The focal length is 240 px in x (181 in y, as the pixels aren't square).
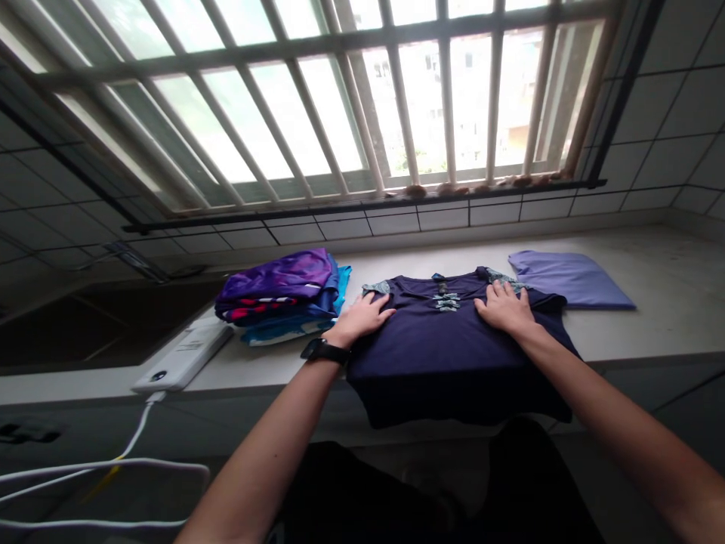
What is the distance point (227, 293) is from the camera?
509 millimetres

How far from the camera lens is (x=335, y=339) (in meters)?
0.358

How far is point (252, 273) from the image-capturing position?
1.883 feet

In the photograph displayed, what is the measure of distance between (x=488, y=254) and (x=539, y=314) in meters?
0.313

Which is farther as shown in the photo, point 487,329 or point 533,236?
point 533,236

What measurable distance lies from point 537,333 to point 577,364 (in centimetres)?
6.7

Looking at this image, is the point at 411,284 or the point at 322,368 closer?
the point at 322,368

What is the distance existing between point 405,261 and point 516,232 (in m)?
0.376

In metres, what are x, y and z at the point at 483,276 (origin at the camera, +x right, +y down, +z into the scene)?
(0.271, 0.014, 0.493)

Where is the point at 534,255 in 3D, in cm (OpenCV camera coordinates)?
(42.2, -5.7, 51.0)

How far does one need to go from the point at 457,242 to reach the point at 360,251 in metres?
0.330

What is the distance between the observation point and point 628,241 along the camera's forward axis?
498 mm

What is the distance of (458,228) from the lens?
2.278 ft

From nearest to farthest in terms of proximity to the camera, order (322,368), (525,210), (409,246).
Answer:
(322,368) → (525,210) → (409,246)

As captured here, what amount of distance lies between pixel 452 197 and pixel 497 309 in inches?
17.54

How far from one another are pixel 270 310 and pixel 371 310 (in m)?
0.167

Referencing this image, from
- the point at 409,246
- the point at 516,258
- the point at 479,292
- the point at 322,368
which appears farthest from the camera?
the point at 409,246

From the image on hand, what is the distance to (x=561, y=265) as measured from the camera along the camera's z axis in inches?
17.60

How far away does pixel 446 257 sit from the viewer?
0.645 meters

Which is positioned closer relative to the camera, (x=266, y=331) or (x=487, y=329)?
(x=487, y=329)

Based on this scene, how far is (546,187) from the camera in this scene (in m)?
0.547

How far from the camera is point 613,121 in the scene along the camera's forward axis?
415 millimetres

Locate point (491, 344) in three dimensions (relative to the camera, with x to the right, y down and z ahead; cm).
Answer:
(20.4, 15.5, 33.8)
